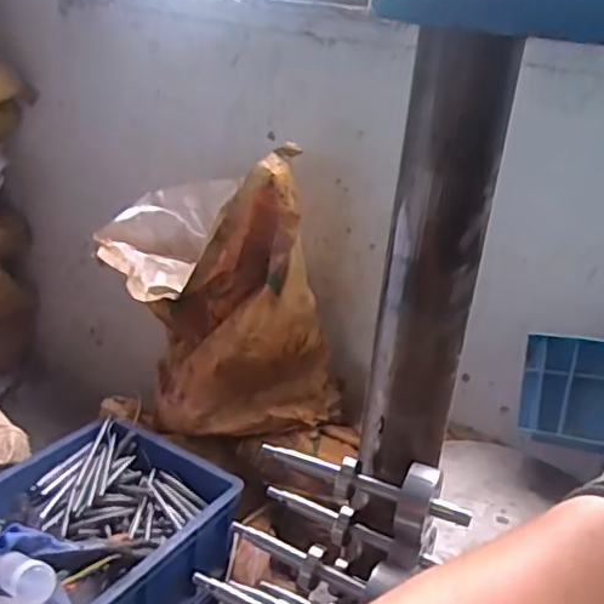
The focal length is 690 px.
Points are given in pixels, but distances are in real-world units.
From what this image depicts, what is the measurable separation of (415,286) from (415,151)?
91mm

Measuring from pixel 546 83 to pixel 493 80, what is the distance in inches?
23.67

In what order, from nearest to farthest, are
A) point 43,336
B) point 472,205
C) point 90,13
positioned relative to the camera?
point 472,205 → point 90,13 → point 43,336

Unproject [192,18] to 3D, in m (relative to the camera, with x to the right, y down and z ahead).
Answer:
(-0.203, -0.524, 1.276)

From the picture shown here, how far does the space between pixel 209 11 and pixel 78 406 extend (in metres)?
0.97

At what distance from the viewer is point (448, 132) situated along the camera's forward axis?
16.68 inches

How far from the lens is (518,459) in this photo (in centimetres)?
85.6

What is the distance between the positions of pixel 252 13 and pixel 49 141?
625 millimetres

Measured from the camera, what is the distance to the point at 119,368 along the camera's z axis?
1657 millimetres

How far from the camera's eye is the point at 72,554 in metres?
0.84

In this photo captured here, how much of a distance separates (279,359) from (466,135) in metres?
0.80

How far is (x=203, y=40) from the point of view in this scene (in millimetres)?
1251

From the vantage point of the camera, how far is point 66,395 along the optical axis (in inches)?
66.53

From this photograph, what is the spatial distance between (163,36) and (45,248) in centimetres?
60.7

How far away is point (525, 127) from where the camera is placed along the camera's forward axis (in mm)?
985

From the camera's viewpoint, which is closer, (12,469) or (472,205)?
(472,205)

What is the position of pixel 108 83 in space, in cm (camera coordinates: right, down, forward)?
(-40.5, -45.8, 144.4)

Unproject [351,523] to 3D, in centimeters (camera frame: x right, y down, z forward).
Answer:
(3.9, 17.4, 54.0)

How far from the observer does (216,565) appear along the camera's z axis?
1014 mm

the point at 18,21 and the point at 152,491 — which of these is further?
the point at 18,21

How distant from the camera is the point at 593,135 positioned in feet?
3.13

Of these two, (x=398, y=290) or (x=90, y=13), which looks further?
(x=90, y=13)

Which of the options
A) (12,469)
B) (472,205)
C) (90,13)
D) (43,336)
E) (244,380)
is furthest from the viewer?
(43,336)
